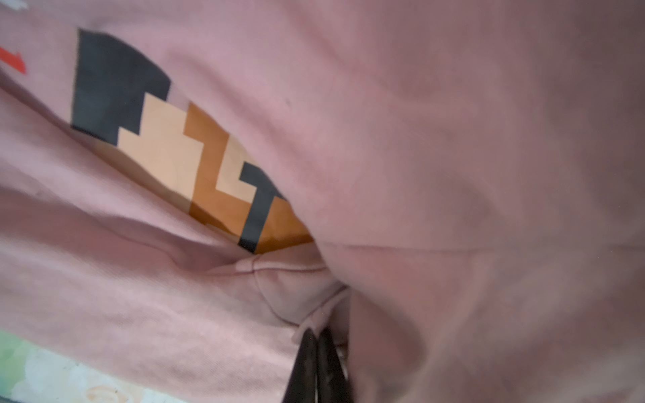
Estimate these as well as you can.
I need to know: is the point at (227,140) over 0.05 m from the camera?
Yep
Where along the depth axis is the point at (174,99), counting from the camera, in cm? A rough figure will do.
Roughly 7 cm from the viewpoint.
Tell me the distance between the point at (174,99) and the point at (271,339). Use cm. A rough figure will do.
Somewhere around 9 cm.
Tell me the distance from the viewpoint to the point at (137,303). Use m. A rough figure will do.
Roughly 0.09 m.
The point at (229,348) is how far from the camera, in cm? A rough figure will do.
10 cm, roughly.
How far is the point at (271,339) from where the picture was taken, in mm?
It's roughly 98 mm from the lens.
